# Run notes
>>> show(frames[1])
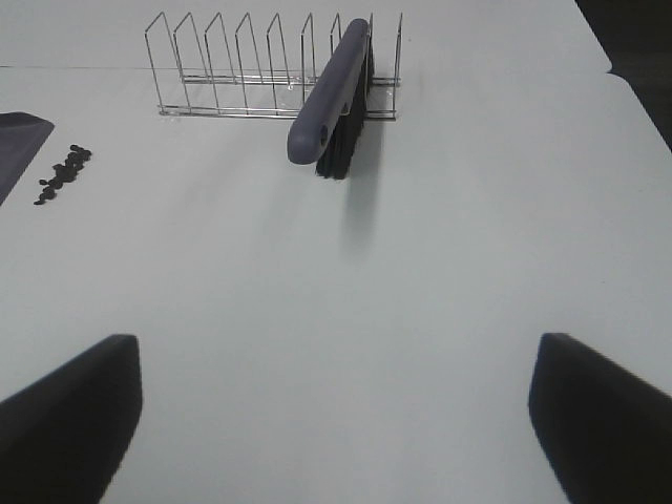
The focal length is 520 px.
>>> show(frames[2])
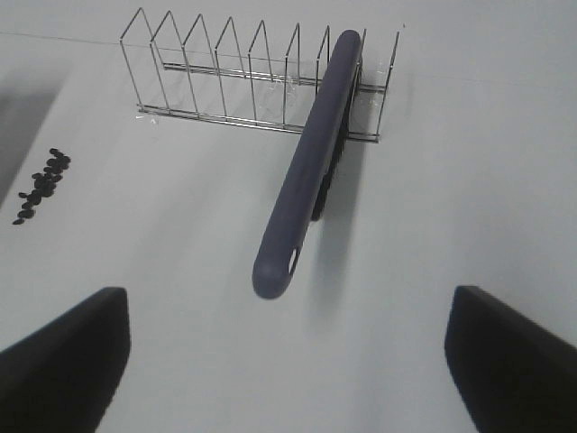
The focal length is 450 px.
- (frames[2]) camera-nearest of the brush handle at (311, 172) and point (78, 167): The brush handle at (311, 172).
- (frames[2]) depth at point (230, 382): 393 millimetres.
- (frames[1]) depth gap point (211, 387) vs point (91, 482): 292 millimetres.
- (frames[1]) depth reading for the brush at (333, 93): 464 millimetres.
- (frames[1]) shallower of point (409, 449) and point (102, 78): Point (409, 449).
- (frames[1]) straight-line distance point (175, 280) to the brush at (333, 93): 217 millimetres.
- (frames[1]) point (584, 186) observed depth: 548 millimetres.
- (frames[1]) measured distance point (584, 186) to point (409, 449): 345 millimetres.
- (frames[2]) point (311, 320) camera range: 422 millimetres.
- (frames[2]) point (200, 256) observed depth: 460 millimetres.
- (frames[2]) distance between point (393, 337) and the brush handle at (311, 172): 172 millimetres.
